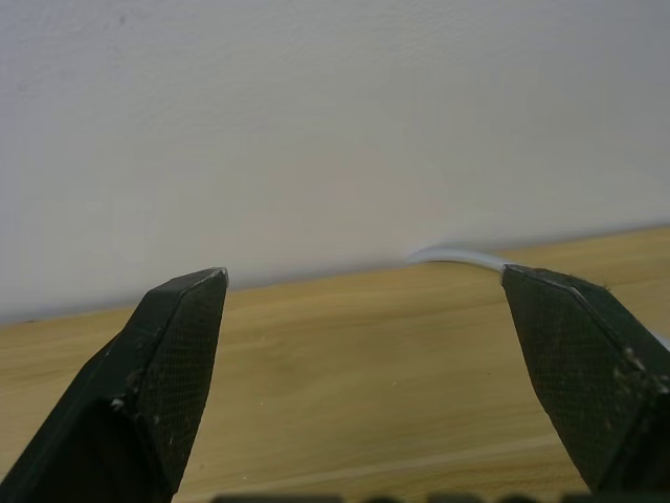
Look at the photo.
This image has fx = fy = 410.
The surface at column 637, row 80 appears at a camera distance of 203 mm.
The z-distance from the camera to the surface at column 418, row 259 is 281 mm.
Seen from the camera, the surface at column 198, row 322 lies at a depth of 81 mm.
In this image, the depth of the surface at column 172, row 50 is roughly 176 mm.
Of the surface at column 355, row 235 and the surface at column 71, row 100, the one in front from the camera's view is the surface at column 71, row 100.
From the look of it, the surface at column 283, row 253 is 268 mm from the camera.
distance from the surface at column 172, row 50 to the surface at column 198, row 322 is roughly 144 mm
